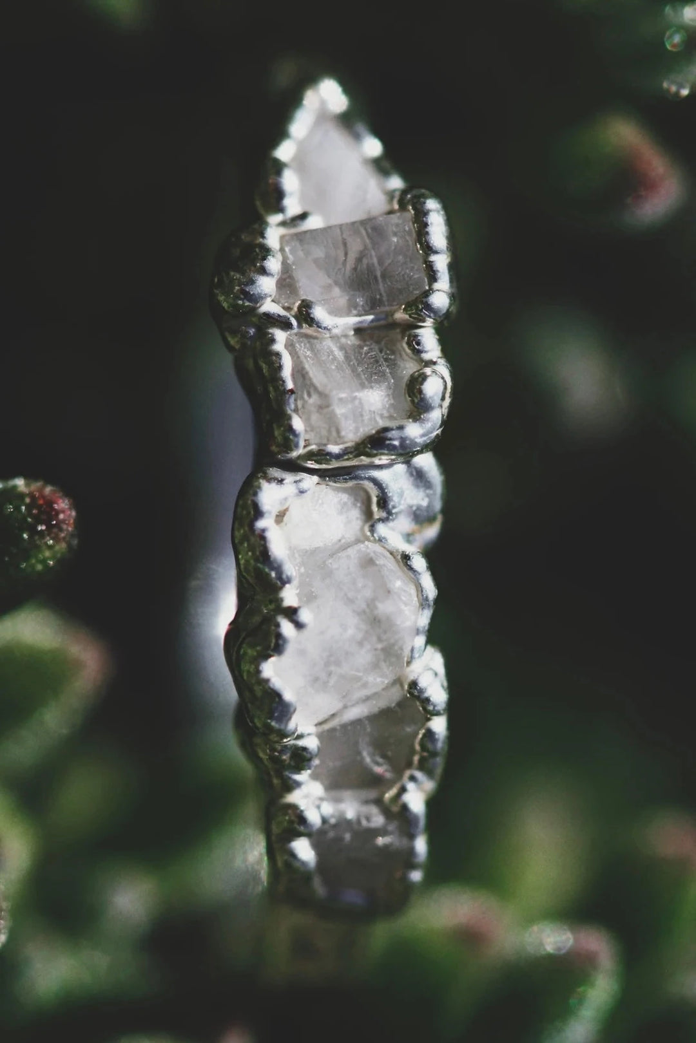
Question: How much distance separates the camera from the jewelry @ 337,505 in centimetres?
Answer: 4.2 cm

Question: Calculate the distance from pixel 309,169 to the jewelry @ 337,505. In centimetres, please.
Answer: 0.9 cm

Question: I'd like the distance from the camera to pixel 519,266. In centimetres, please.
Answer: 5.3 cm

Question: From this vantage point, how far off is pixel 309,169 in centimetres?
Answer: 4.4 cm

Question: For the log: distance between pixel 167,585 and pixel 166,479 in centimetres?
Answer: 0.3 cm

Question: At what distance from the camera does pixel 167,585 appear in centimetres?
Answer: 4.5 cm

